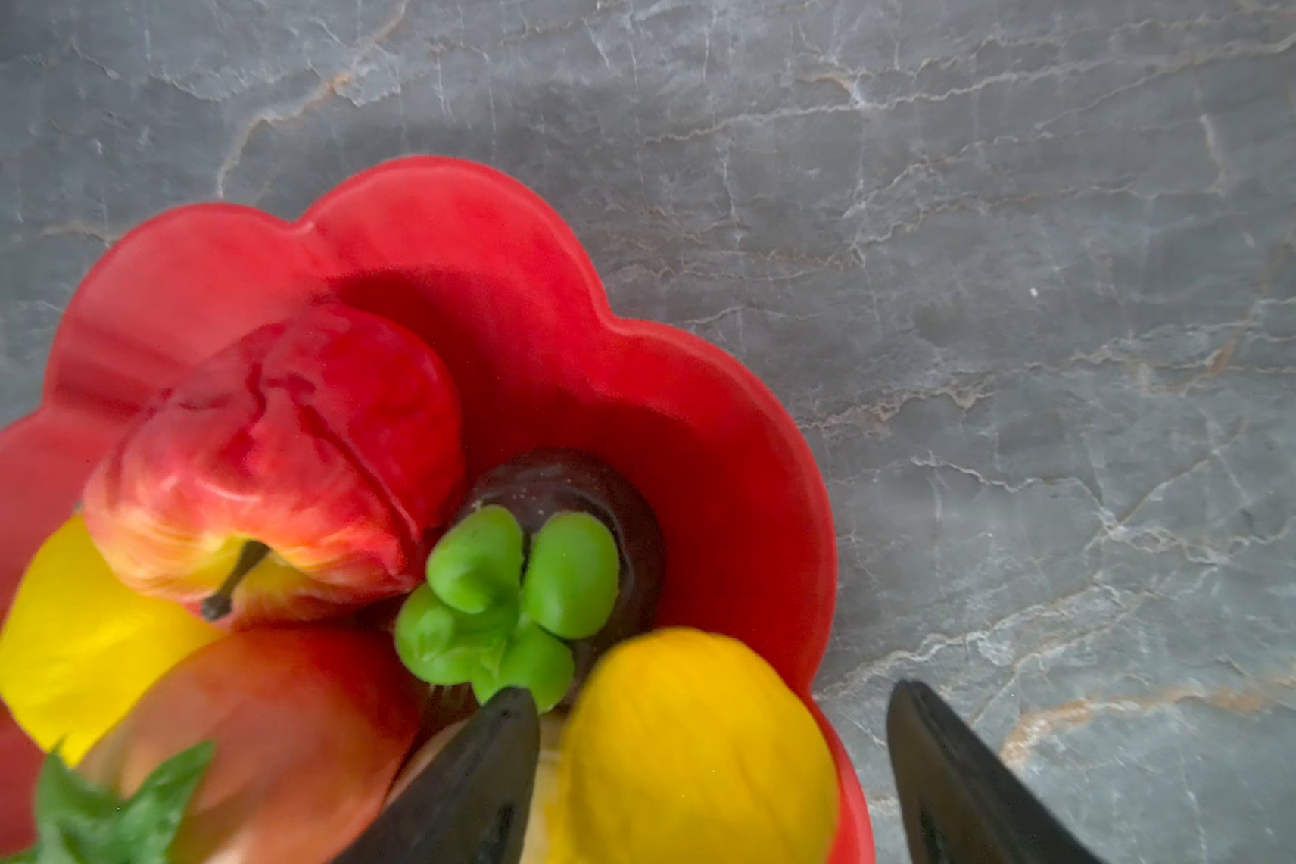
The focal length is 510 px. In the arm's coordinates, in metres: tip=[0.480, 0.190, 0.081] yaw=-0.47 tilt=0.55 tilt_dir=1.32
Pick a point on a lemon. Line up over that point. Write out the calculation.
Lemon: pixel (699, 776)
Going straight down, the gripper lands at: (704, 708)
Offset right in the image ≈ 0.000 m
Offset up in the image ≈ -0.005 m
Image right, in the arm's axes = (cos(yaw), sin(yaw)) = (cos(-0.47), sin(-0.47)) = (0.892, -0.453)
Image up, in the arm's axes = (-sin(yaw), cos(yaw)) = (0.453, 0.892)
Move = offset right * image right + offset up * image up = 0.000 * (0.892, -0.453) + (-0.005) * (0.453, 0.892) = (-0.002, -0.004) m
Goal = tip + move = (0.480, 0.190) + (-0.002, -0.004) = (0.478, 0.186) m
Distance to move = sqrt((-0.002)^2 + (-0.004)^2) = 0.004 m
Lined up to begin with (within 0.02 m)? 0.004 < 0.02, so yes
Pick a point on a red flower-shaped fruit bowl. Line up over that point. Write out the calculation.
Red flower-shaped fruit bowl: pixel (431, 240)
Going straight down, the gripper lands at: (704, 708)
Offset right in the image ≈ -0.076 m
Offset up in the image ≈ 0.097 m
Image right, in the arm's axes = (cos(yaw), sin(yaw)) = (cos(-0.47), sin(-0.47)) = (0.892, -0.453)
Image up, in the arm's axes = (-sin(yaw), cos(yaw)) = (0.453, 0.892)
Move = offset right * image right + offset up * image up = -0.076 * (0.892, -0.453) + 0.097 * (0.453, 0.892) = (-0.024, 0.121) m
Goal = tip + move = (0.480, 0.190) + (-0.024, 0.121) = (0.456, 0.311) m
Distance to move = sqrt((-0.024)^2 + 0.121^2) = 0.123 m
Lined up to begin with (within 0.02 m)? 0.123 >= 0.02, so no
